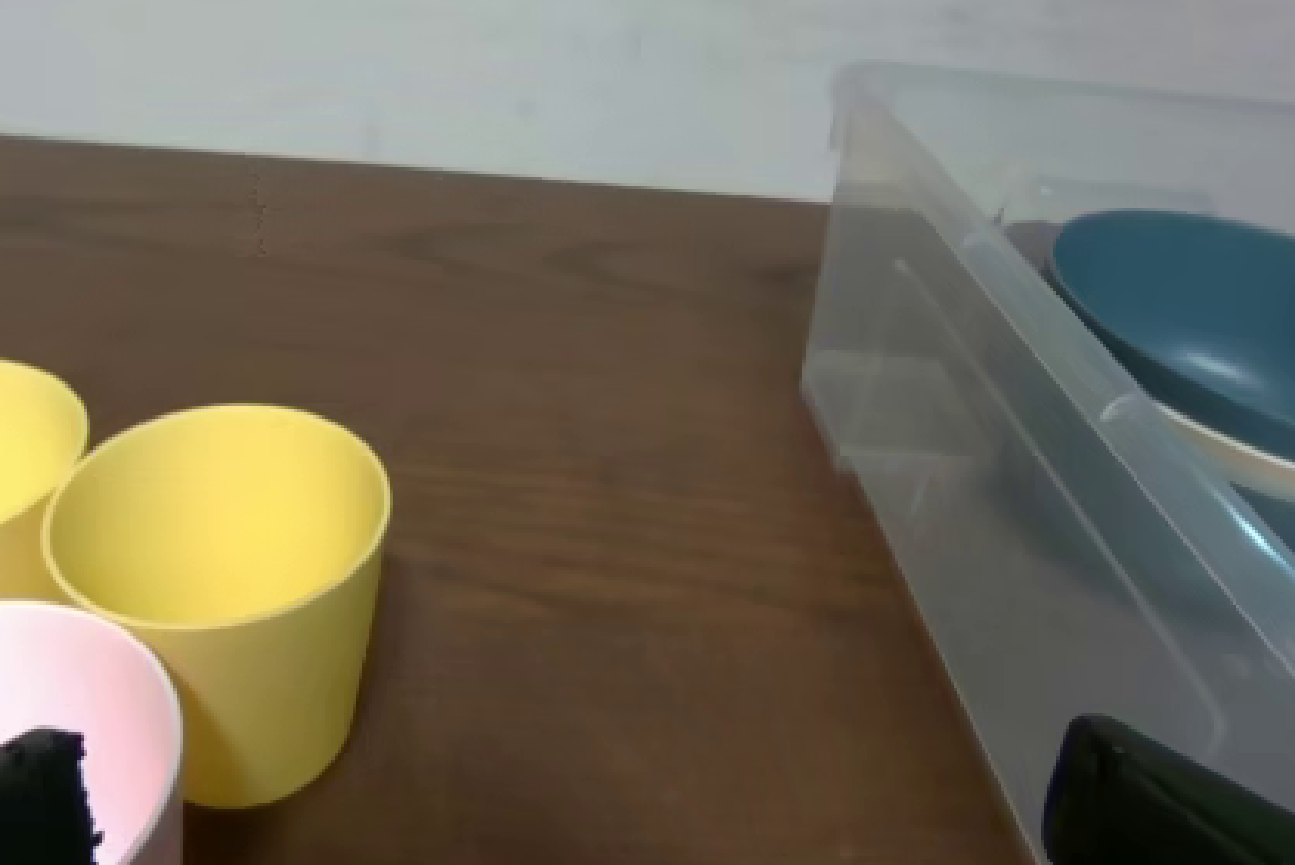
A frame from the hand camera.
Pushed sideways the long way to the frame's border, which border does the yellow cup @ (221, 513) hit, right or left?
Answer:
right
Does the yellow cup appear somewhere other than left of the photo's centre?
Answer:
no
